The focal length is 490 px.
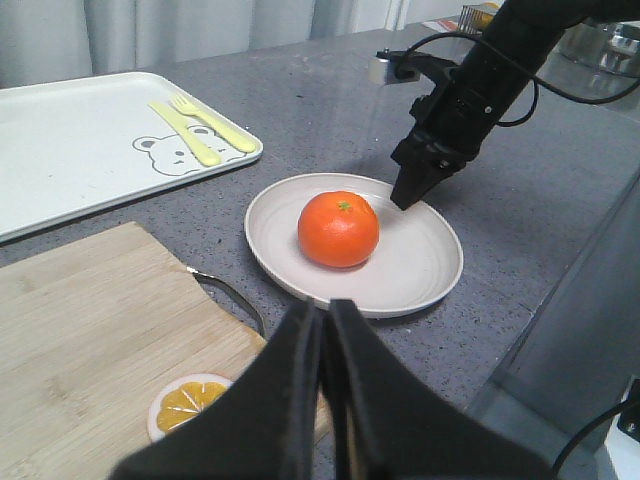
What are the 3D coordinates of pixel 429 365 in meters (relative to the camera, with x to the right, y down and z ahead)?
(0.081, 0.111, 0.369)

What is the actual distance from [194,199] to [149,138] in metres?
0.125

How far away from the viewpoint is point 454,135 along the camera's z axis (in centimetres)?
44.0

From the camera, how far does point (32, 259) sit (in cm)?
36.8

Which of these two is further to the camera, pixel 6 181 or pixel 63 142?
pixel 63 142

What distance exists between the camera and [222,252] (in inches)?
17.15

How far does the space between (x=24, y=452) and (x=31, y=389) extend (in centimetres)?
3.9

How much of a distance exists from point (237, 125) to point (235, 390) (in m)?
0.593

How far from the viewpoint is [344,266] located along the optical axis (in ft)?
1.403

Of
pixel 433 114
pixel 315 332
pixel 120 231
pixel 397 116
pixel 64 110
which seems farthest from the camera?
pixel 397 116

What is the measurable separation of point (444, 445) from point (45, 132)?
23.04 inches

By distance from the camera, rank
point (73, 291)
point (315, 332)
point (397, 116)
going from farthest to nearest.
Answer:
point (397, 116) > point (73, 291) > point (315, 332)

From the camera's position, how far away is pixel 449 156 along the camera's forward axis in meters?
0.441

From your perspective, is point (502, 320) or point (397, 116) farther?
point (397, 116)

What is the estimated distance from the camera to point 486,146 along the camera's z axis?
28.12 inches

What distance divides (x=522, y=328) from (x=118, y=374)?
31.7 cm

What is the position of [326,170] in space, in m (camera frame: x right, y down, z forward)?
(0.007, -0.057, 0.584)

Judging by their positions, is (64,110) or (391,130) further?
(391,130)

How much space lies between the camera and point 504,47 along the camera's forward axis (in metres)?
0.393

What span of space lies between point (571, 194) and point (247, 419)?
657 millimetres

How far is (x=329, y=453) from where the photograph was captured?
299mm

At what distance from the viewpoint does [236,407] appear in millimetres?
72

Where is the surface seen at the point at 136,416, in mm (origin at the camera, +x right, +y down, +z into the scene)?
(-106, 114, 284)
